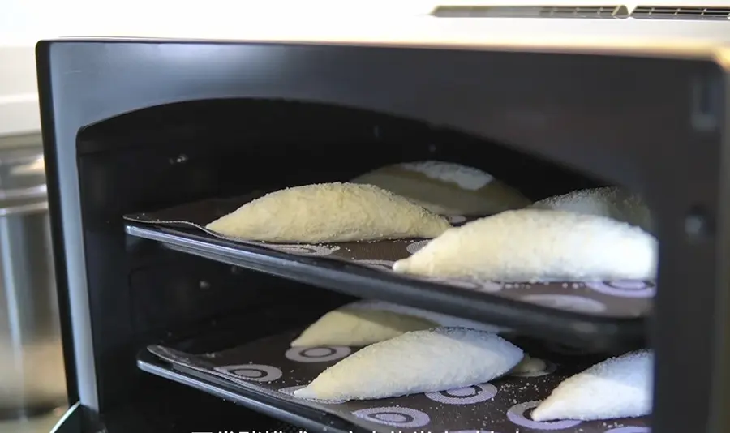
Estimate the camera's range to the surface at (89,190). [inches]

37.5

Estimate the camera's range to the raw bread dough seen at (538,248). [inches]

29.6

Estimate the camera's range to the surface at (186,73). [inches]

33.7

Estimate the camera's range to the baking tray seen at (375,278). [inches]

31.5

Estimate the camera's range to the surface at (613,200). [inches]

33.7

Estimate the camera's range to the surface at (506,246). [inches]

30.1

